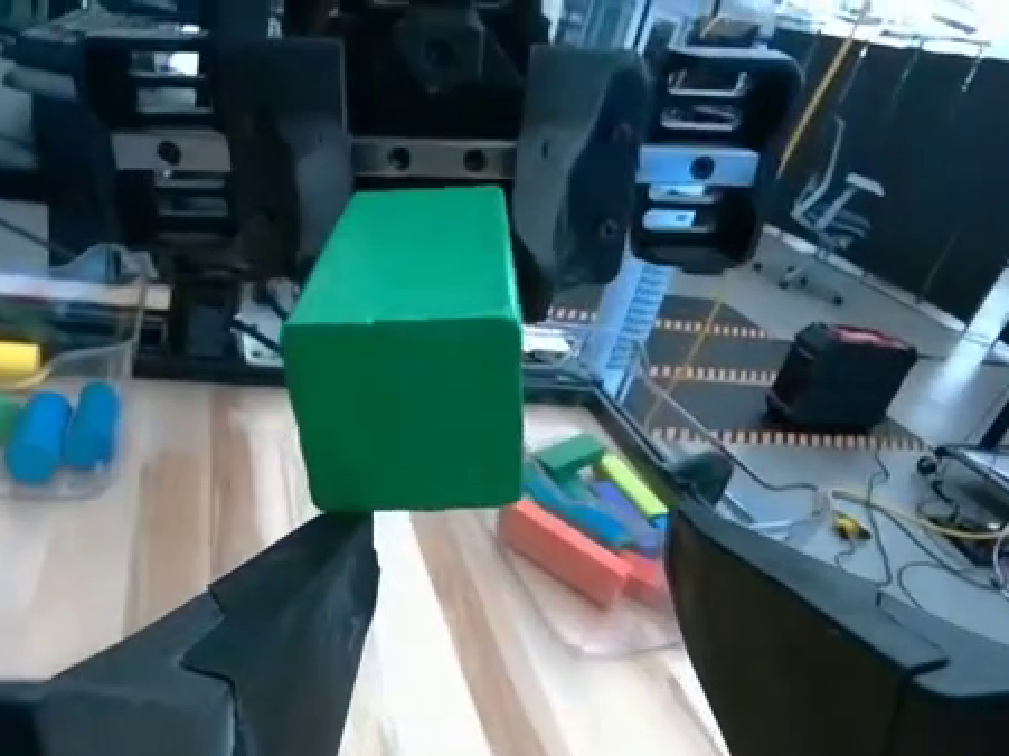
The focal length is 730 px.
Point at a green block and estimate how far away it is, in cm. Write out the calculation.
Pixel: (403, 327)
Opposite edges: (285, 354), (520, 346)
Size in pixels = sqrt((520 - 285)^2 + (354 - 346)^2) = 235 px
Physical size: about 2.9 cm
Depth = focal length * physical size / size in pixels = 730 * 2.9 / 235 = 9.0 cm
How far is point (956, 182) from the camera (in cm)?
439.1
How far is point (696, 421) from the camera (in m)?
3.095
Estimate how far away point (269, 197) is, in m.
0.180
